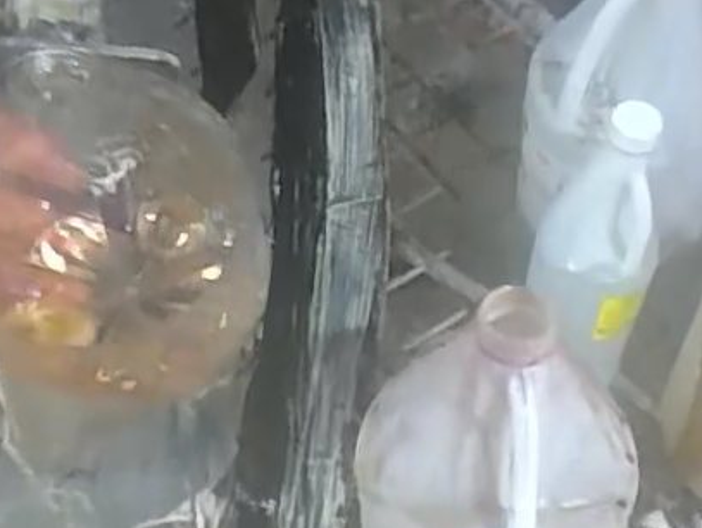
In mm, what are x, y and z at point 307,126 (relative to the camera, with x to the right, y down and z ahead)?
(-32, -111, 890)

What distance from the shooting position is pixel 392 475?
0.530m

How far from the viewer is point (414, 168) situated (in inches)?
35.93

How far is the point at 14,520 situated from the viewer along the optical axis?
1.457m

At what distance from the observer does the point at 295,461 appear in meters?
0.700

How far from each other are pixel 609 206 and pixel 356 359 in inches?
8.81

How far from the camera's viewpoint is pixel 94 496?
73.9 cm

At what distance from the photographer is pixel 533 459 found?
502mm

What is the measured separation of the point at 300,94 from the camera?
3.010ft

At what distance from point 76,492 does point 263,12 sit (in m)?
0.450

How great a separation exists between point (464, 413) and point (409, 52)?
0.548 metres

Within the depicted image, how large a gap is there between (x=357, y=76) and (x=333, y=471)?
1.165ft

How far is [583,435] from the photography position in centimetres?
51.1

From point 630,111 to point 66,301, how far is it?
1.114ft

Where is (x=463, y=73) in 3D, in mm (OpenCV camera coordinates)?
(108, -177, 992)

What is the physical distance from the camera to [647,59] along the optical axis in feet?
2.220

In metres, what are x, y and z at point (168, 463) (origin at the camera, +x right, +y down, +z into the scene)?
(-0.128, 0.143, 0.750)
